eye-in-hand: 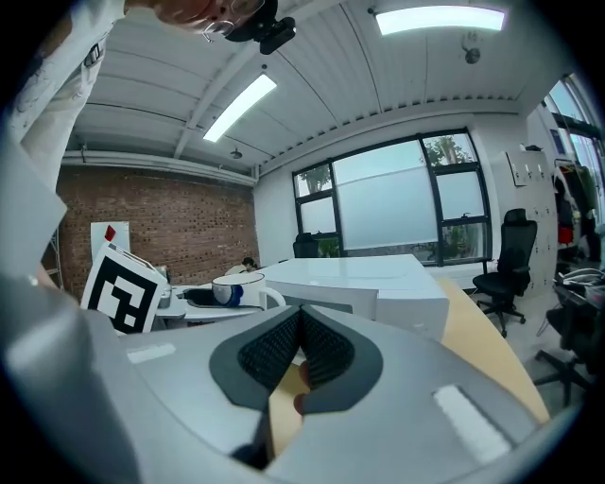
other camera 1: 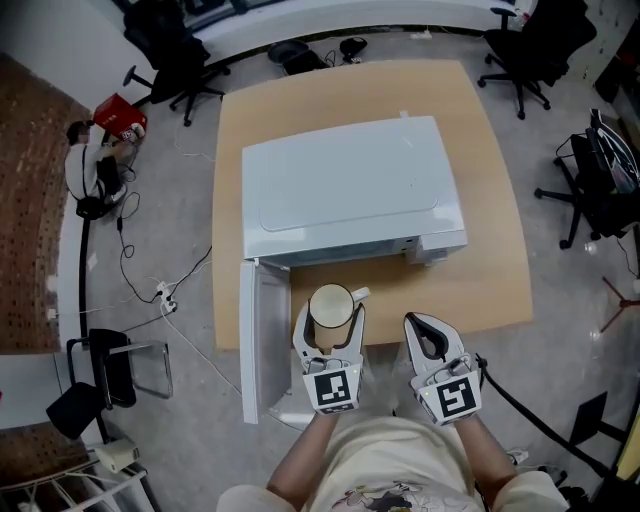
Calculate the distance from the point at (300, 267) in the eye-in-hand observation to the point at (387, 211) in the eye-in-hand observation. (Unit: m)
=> 2.30 m.
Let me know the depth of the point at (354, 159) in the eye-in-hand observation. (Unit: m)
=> 2.35 m.
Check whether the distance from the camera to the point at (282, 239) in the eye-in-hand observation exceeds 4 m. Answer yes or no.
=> No.
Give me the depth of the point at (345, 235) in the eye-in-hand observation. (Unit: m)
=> 2.59 m.
